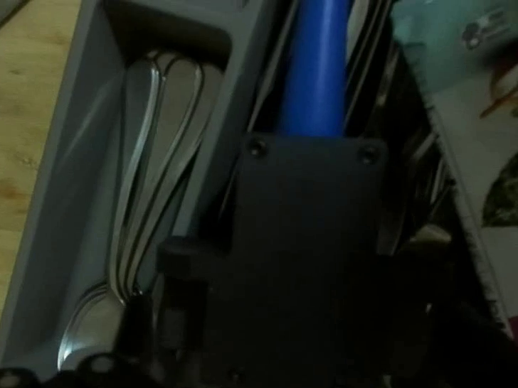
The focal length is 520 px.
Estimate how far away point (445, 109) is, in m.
0.16
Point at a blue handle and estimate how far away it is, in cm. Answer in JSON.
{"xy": [312, 112], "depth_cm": 17.3}
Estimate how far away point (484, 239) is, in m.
0.17
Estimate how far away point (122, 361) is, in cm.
11.7
